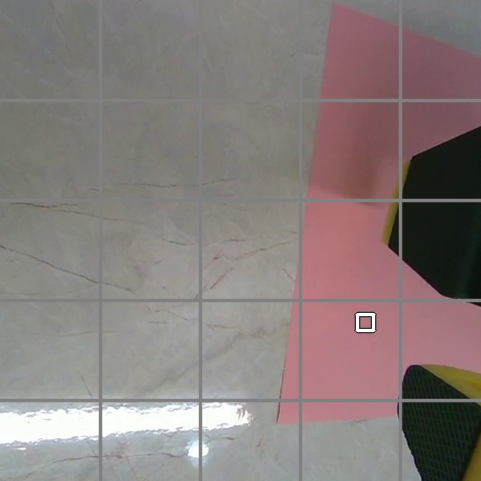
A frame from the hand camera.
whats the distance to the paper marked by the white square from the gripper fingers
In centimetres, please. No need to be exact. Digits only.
16
